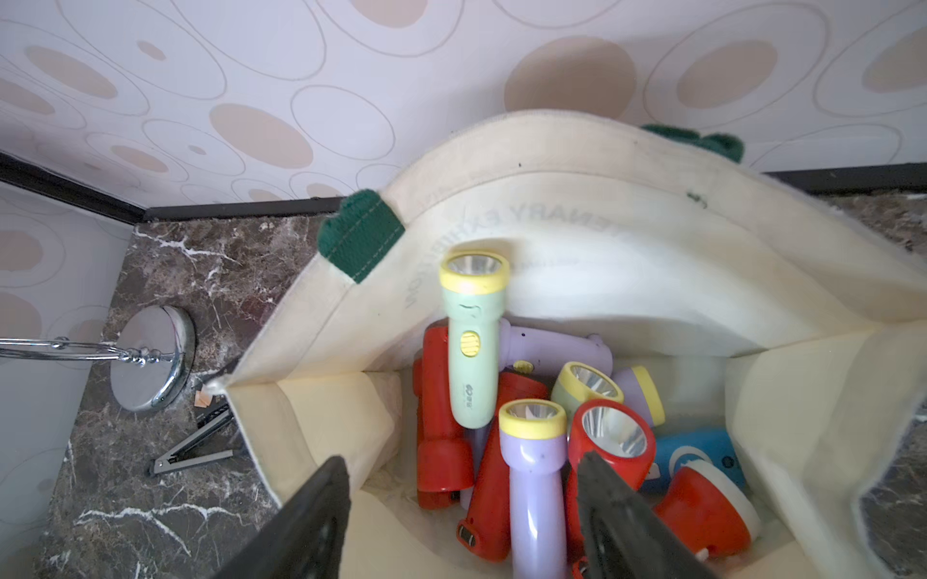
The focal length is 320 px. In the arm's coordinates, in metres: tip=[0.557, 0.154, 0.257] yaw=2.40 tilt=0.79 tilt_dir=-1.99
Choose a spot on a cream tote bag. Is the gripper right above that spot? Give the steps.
Cream tote bag: pixel (602, 252)
Going straight down, the gripper lands at: (521, 426)
Error right in the image ≈ 0.057 m
Error up in the image ≈ 0.097 m
Image right, in the arm's axes = (cos(yaw), sin(yaw)) = (cos(2.40), sin(2.40)) = (-0.737, 0.675)
Image up, in the arm's axes = (-sin(yaw), cos(yaw)) = (-0.675, -0.737)
Move = error right × image right + error up × image up = 0.057 × (-0.737, 0.675) + 0.097 × (-0.675, -0.737) = (-0.107, -0.033) m
Goal = tip + move = (0.557, 0.154) + (-0.107, -0.033) = (0.450, 0.121) m
Length of the move = √((-0.107)² + (-0.033)²) = 0.112 m
Lined up (within 0.02 m)? 0.112 ≥ 0.02, so no
